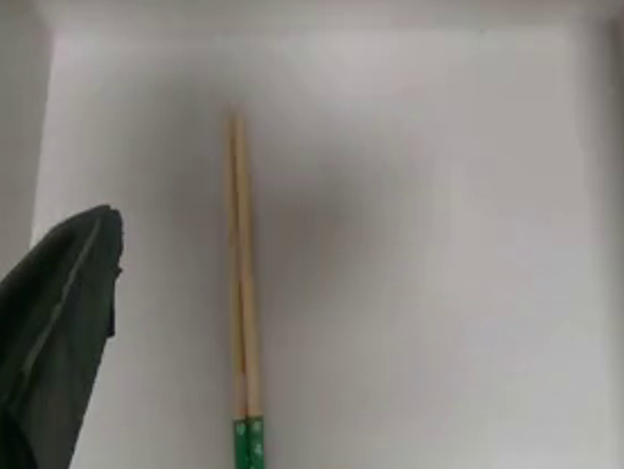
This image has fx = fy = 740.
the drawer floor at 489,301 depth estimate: 15.0 in
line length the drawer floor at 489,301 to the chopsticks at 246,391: 5.2 in
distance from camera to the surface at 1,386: 3.6 in
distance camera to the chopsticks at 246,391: 14.4 in
